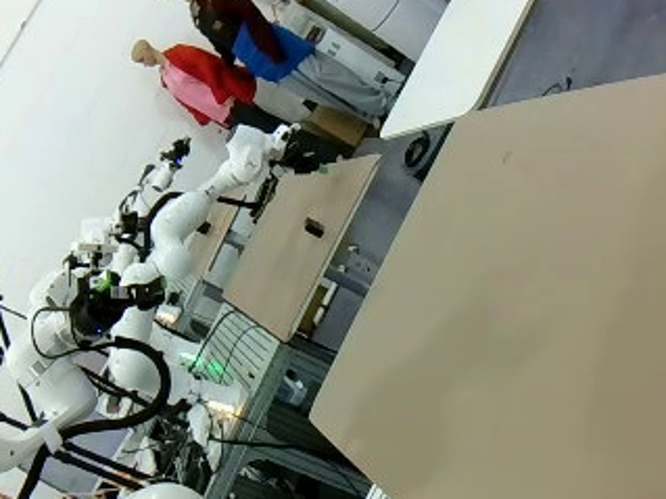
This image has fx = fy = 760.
Operator: In this image, which is closer: the surface at <113, 17> or the surface at <454, 270>?
Robot: surface at <454, 270>
Operator: Which is at a greater distance from the camera, the surface at <518, 305> or the surface at <566, 485>?
Robot: surface at <518, 305>
Operator: Okay, how far behind the surface at <468, 159> does the surface at <28, 205> sit, in inches?
Robot: 133.7
Operator: the depth at the surface at <15, 117>, in inches?
Robot: 176.7
